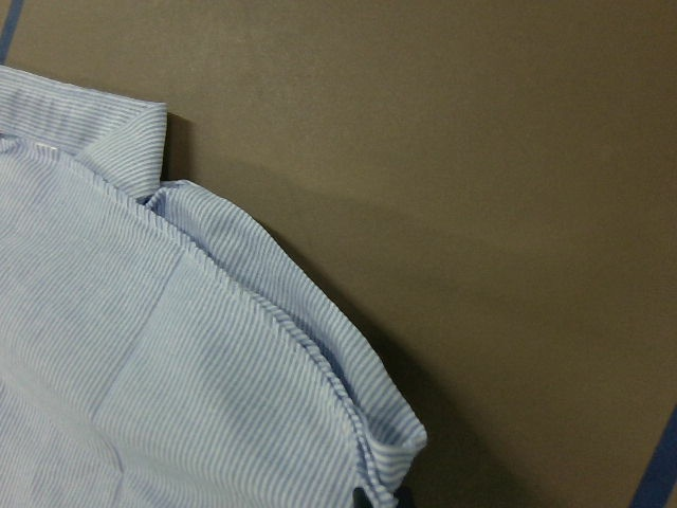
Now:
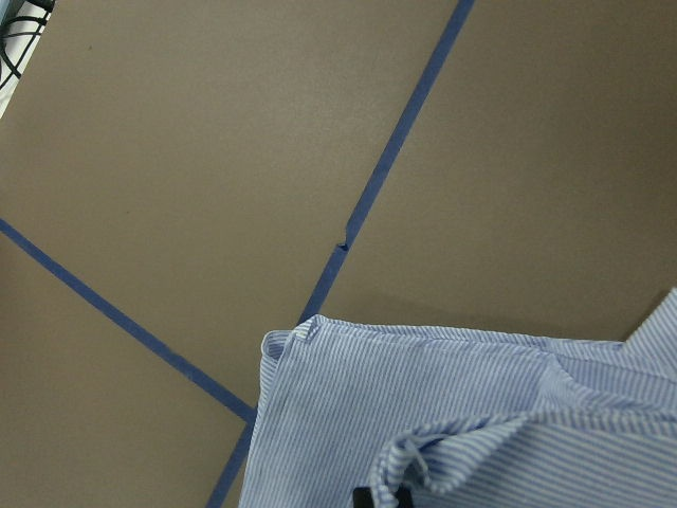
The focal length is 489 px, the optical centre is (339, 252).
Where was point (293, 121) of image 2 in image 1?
out of view
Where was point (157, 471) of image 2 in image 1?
out of view
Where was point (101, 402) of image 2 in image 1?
out of view
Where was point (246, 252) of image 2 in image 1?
out of view
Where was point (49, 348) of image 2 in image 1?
out of view
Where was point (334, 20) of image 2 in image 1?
out of view
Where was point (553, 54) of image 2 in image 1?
out of view
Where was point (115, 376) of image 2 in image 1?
out of view
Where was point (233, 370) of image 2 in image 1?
out of view
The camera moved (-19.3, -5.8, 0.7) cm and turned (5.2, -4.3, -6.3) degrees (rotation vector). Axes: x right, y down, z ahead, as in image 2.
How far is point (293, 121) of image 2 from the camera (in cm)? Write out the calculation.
Match in image 1: out of view, so can't triangulate
Depth by eye ≈ 34.6 cm
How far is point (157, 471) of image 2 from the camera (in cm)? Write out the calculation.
Match in image 1: out of view, so can't triangulate
Depth by eye ≈ 34.0 cm
